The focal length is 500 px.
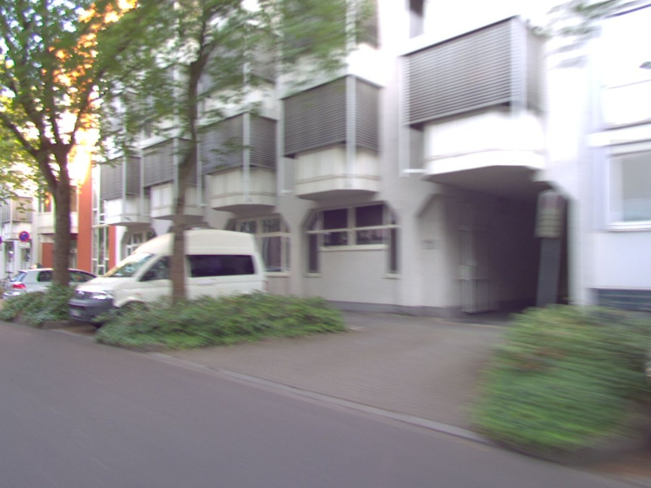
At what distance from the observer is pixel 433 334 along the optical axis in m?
10.1

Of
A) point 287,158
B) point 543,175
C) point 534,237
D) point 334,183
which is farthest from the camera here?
point 534,237

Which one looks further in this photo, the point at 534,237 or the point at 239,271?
the point at 534,237

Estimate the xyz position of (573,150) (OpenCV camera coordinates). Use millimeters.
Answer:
(5208, -1922, 10042)

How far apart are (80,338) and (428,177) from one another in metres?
8.54

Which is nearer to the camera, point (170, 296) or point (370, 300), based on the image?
point (170, 296)

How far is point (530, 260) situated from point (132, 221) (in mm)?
17452

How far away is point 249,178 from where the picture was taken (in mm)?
16927

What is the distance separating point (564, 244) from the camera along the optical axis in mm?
18477

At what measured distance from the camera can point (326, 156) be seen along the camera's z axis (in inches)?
544

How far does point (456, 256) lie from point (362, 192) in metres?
3.17

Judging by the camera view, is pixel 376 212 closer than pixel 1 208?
Yes

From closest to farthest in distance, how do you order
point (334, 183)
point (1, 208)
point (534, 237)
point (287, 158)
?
point (334, 183), point (287, 158), point (534, 237), point (1, 208)

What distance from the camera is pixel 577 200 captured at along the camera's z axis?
15.4 meters

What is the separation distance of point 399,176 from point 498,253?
13.2 feet

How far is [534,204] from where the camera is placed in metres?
16.5

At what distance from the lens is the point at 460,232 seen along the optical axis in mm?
13226

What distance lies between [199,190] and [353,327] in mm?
11655

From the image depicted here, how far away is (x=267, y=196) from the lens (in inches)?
675

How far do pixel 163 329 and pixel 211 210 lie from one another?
1138cm

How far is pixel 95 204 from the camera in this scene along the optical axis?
30664 mm

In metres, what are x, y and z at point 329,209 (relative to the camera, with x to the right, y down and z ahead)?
(0.17, -1.04, 15.71)

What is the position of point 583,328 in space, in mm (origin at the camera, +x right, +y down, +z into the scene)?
(3262, 1041, 6007)
